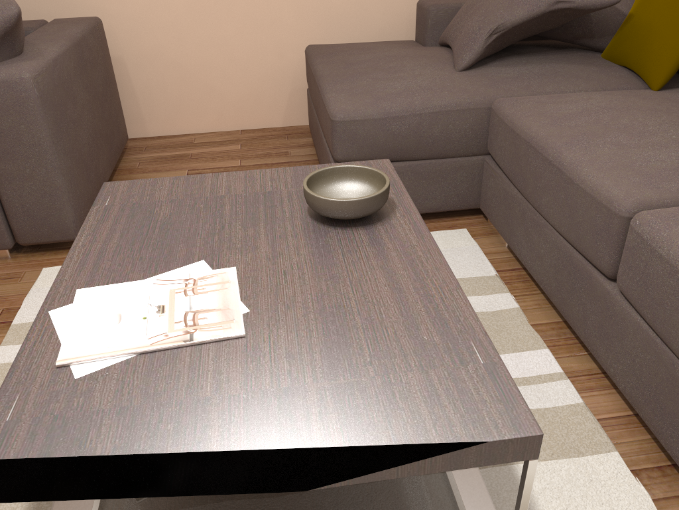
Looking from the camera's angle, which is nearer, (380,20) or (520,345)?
(520,345)

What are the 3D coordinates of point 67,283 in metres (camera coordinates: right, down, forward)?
(-0.59, 0.06, 1.27)

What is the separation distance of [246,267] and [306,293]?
0.18 metres

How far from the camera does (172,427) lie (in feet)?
2.98

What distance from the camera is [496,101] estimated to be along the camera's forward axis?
2.33 meters

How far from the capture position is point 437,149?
244 centimetres

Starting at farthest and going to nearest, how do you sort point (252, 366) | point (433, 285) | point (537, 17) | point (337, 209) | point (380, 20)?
point (380, 20), point (537, 17), point (337, 209), point (433, 285), point (252, 366)

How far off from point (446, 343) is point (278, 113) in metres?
2.97

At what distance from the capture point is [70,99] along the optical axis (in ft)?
8.23

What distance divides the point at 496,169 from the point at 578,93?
44 cm

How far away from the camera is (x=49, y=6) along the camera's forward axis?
3.29 m

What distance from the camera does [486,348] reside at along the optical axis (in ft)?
3.42

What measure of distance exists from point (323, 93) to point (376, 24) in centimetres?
125

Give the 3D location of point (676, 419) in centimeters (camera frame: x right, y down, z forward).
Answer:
(80, 39, 141)

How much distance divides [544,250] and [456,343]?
1088 mm

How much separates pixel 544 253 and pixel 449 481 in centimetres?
109

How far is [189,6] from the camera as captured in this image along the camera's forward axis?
11.1 ft

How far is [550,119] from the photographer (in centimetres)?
207

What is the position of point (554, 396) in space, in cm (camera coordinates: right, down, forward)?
(62, 41, 170)

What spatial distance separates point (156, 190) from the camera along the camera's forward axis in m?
1.67

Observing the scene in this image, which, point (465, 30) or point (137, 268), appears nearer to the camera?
point (137, 268)

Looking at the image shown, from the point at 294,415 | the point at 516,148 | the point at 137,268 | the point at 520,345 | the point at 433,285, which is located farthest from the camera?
the point at 516,148

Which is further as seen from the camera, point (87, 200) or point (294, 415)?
point (87, 200)
